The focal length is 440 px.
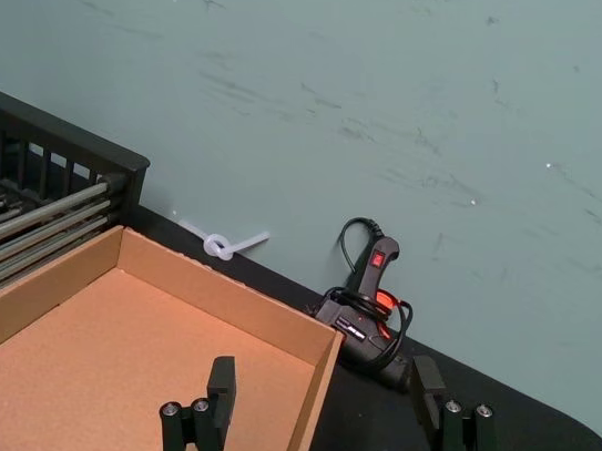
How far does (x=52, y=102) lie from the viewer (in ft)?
1.539

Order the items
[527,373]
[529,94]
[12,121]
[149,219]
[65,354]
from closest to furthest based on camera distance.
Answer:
1. [65,354]
2. [529,94]
3. [12,121]
4. [527,373]
5. [149,219]

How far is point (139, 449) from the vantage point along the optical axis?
0.784 ft

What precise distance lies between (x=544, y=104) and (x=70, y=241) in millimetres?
364

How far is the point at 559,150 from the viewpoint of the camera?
1.099 feet

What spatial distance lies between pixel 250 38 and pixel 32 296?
262 mm

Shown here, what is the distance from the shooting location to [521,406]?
392mm

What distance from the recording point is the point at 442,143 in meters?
0.358

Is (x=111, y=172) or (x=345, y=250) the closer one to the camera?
(x=111, y=172)

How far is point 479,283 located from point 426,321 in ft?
0.210

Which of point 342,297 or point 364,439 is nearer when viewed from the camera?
point 364,439

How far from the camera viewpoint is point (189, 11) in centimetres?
38.8

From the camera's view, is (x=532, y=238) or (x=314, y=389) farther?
(x=532, y=238)

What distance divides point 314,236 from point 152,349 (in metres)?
0.181

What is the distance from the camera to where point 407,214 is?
386mm

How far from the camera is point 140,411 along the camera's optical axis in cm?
25.9

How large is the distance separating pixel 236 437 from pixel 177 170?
10.73 inches

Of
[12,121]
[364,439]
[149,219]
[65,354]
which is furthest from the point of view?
[149,219]

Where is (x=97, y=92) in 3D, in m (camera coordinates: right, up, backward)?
(-0.206, 0.134, -0.447)

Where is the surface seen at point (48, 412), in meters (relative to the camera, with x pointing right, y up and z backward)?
(-0.141, -0.105, -0.241)

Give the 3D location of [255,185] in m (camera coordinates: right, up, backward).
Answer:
(-0.043, 0.038, -0.422)

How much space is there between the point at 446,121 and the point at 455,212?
77 mm

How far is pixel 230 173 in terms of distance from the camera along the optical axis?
426 millimetres
